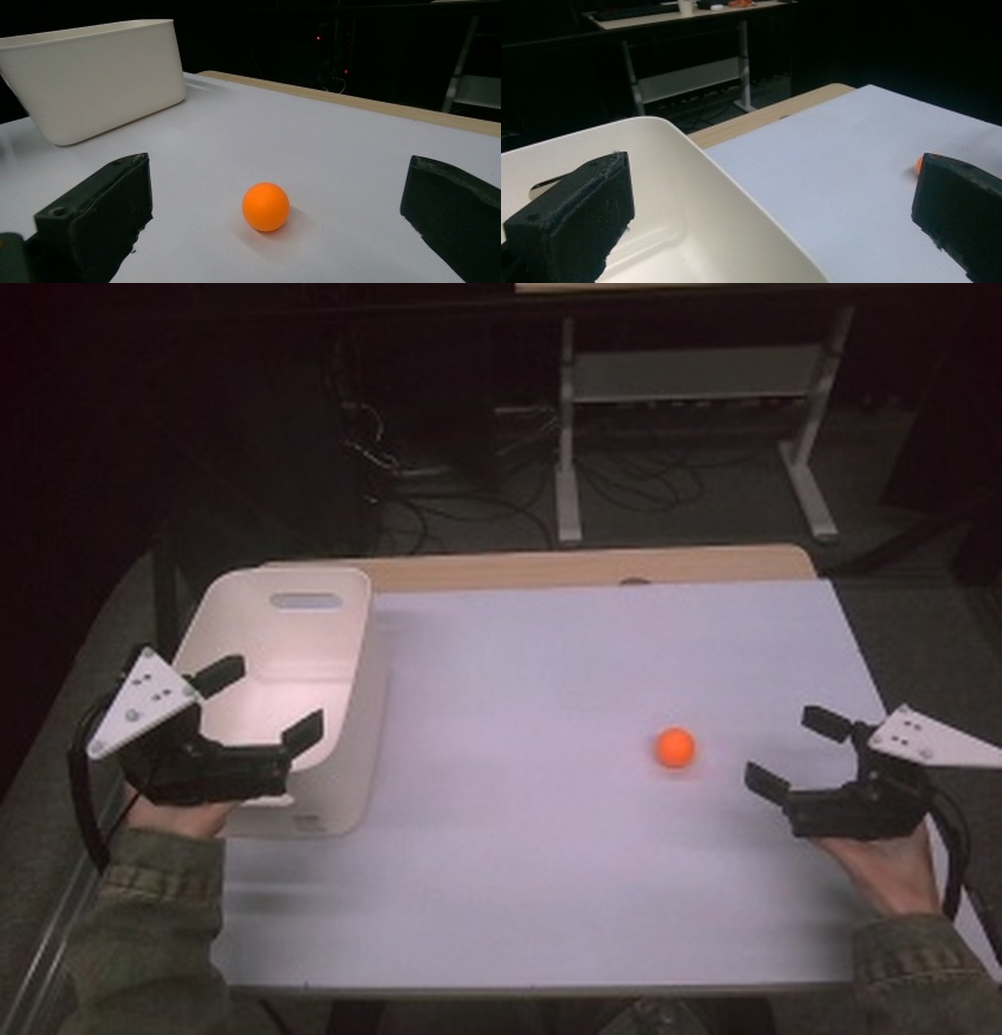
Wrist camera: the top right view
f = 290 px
- What's the z-distance of the spot at <514, 106> from the camera?
- About 134.7 cm
- How far from the camera would you say the bin at <682, 250> is?
- About 32.2 cm
- Quick check: how far is the paper cup at <684, 0> from the bin at <682, 250>?
- About 118.2 cm
- When you look at this picture and think about how far things are from the camera, which would you say is nearer, the spot at <753, 140> or the paper cup at <684, 0>?
- The spot at <753, 140>
- How much distance separates the camera from the spot at <797, 11>?
- About 155.1 cm
